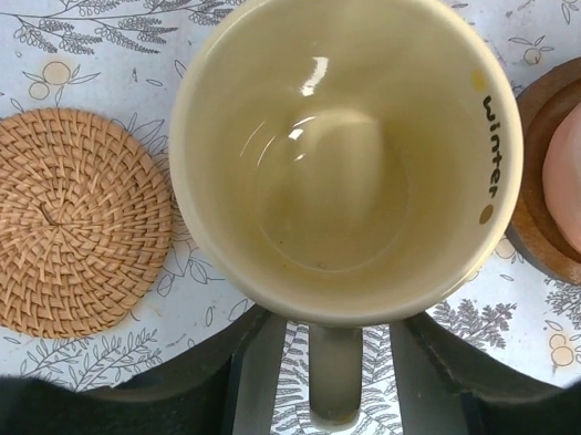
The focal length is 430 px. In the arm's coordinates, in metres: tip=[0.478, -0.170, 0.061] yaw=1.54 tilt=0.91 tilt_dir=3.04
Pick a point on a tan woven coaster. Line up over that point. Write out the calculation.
Tan woven coaster: at (82, 203)
Where the gripper would land: (336, 301)
Offset right in the picture ≈ -0.106 m
Offset up in the picture ≈ 0.039 m
Picture right, in the arm's axes = (cos(yaw), sin(yaw)) = (cos(1.54), sin(1.54)) = (0.031, 1.000)
Picture up, in the arm's axes = (-sin(yaw), cos(yaw)) = (-1.000, 0.031)
Move = offset right × picture right + offset up × picture up = -0.106 × (0.031, 1.000) + 0.039 × (-1.000, 0.031) = (-0.042, -0.105) m
Target = tip + move = (0.478, -0.170) + (-0.042, -0.105) = (0.436, -0.275) m
Length of the move = √((-0.042)² + (-0.105)²) = 0.113 m
Already lined up (within 0.02 m)? 0.113 ≥ 0.02, so no
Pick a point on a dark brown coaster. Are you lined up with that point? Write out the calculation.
Dark brown coaster: at (549, 100)
Where the gripper would land: (336, 301)
Offset right in the picture ≈ 0.100 m
Offset up in the picture ≈ 0.087 m
Picture right, in the arm's axes = (cos(yaw), sin(yaw)) = (cos(1.54), sin(1.54)) = (0.031, 1.000)
Picture up, in the arm's axes = (-sin(yaw), cos(yaw)) = (-1.000, 0.031)
Move = offset right × picture right + offset up × picture up = 0.100 × (0.031, 1.000) + 0.087 × (-1.000, 0.031) = (-0.084, 0.103) m
Target = tip + move = (0.478, -0.170) + (-0.084, 0.103) = (0.394, -0.067) m
Length of the move = √((-0.084)² + 0.103²) = 0.133 m
Lined up (within 0.02 m)? 0.133 ≥ 0.02, so no
